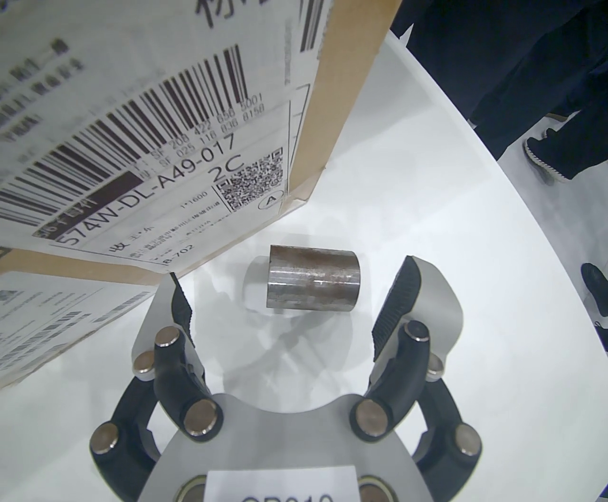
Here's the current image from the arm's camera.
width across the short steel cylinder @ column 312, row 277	4 centimeters.
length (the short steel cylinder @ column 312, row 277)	5 centimeters.
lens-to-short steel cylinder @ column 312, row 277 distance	13 centimeters.
